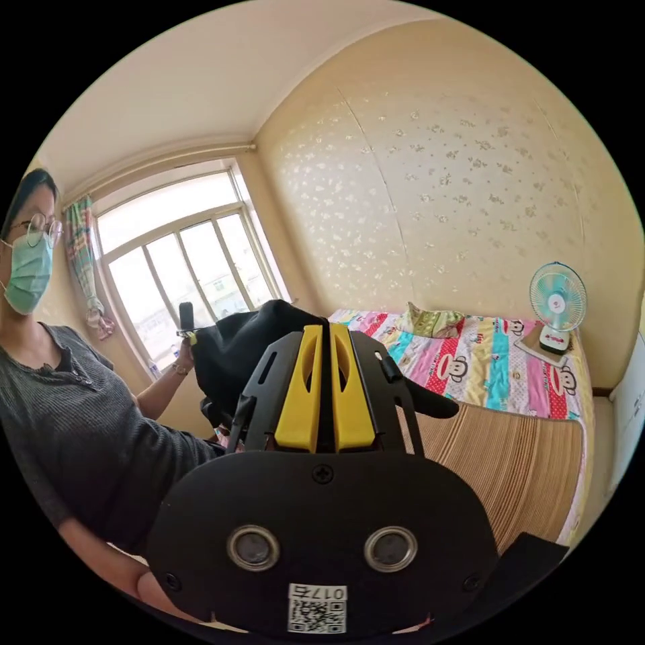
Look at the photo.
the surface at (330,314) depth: 7.6 ft
